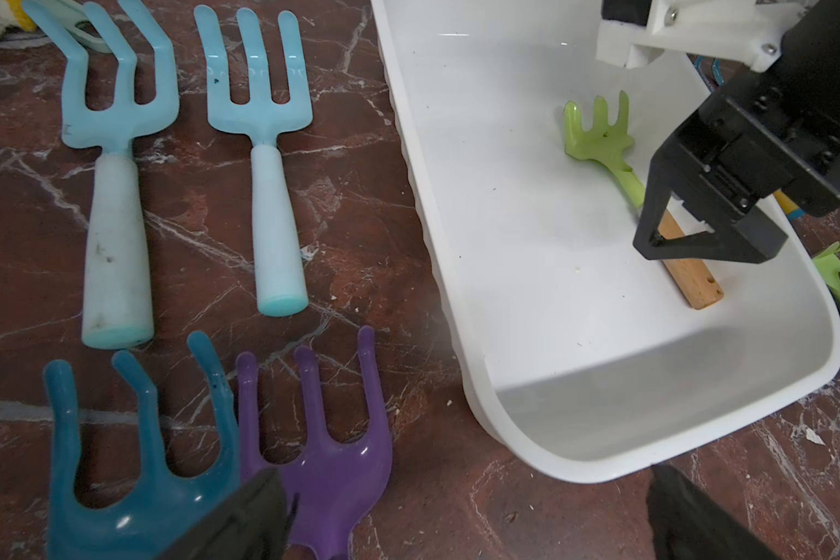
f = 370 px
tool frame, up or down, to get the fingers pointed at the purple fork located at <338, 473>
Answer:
down
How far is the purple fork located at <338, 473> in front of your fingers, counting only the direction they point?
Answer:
~2.4 inches
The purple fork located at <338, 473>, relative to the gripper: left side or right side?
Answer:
left
